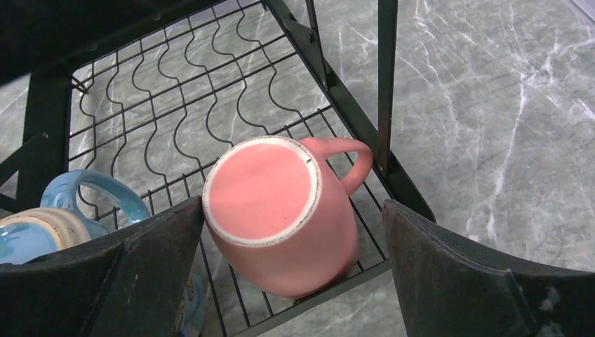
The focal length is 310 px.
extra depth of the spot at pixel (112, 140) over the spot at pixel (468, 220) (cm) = 12.0
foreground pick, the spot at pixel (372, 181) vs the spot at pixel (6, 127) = spot at pixel (372, 181)
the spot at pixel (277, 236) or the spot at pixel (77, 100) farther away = spot at pixel (77, 100)
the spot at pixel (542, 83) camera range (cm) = 28.7
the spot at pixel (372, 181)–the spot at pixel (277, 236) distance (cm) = 16.1
